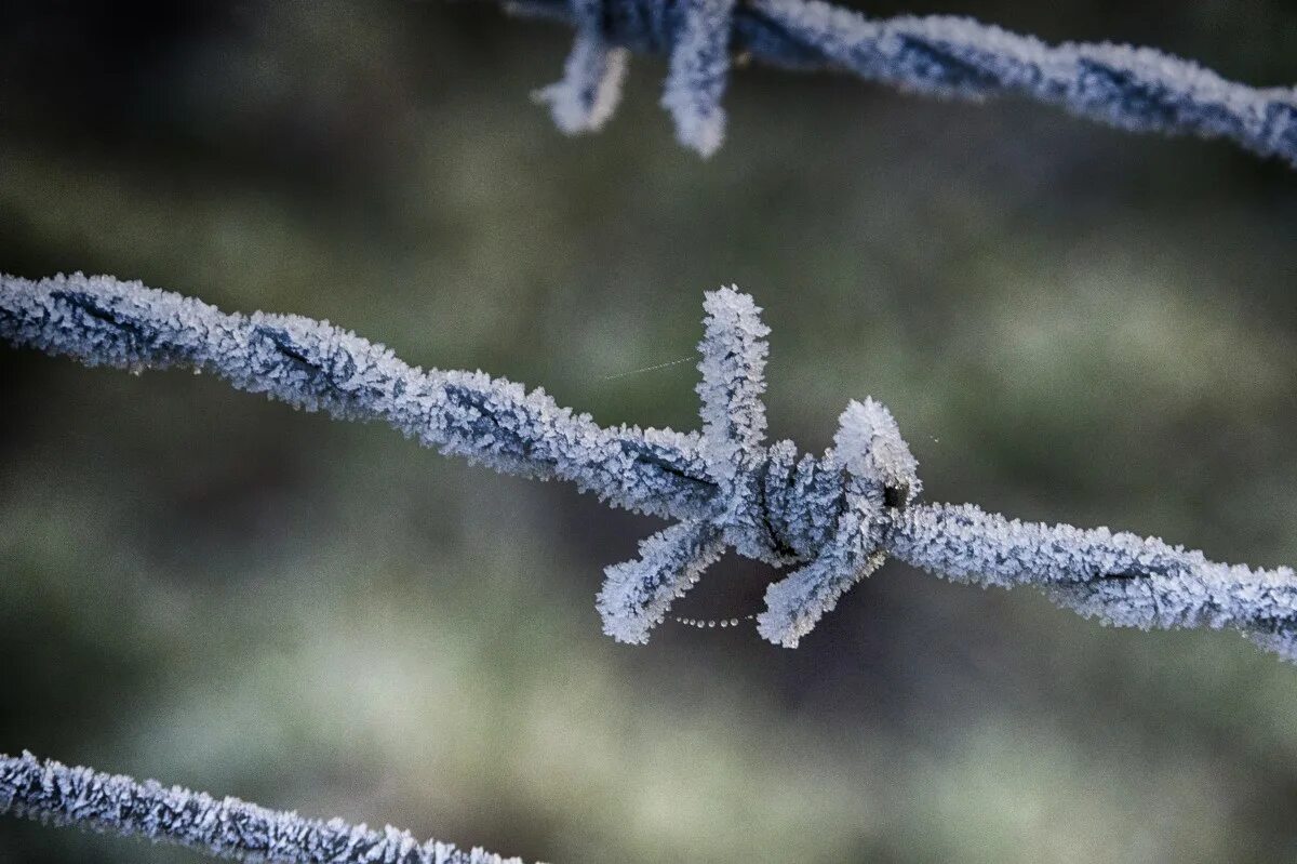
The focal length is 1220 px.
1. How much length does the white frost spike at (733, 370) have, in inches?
about 0.6 inches
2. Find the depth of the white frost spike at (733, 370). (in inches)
about 4.6 inches
